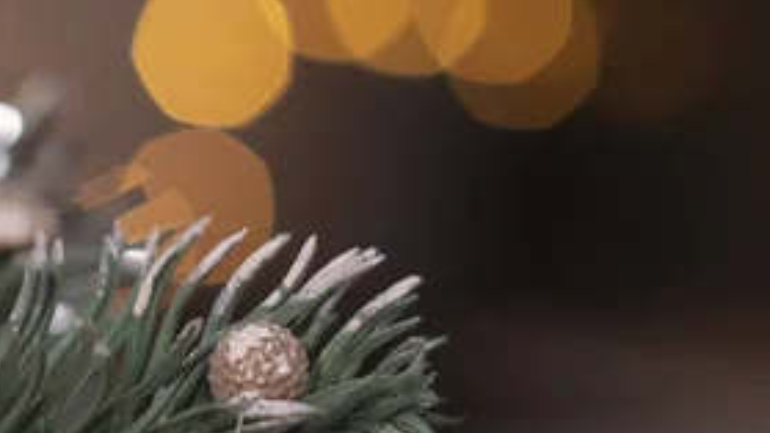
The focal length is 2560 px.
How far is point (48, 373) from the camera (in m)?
0.30
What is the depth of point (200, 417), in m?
0.30
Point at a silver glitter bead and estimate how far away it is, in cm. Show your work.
Pixel: (258, 365)
Edge pixels: (211, 365), (307, 362)
Size in pixels = √((307 − 211)² + (365 − 362)²) = 96 px
True size ≈ 1.1 cm
Distance = focal length × true size ÷ size in pixels = 2560 × 1.1 ÷ 96 = 29.3 cm
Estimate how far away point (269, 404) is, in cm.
29.0
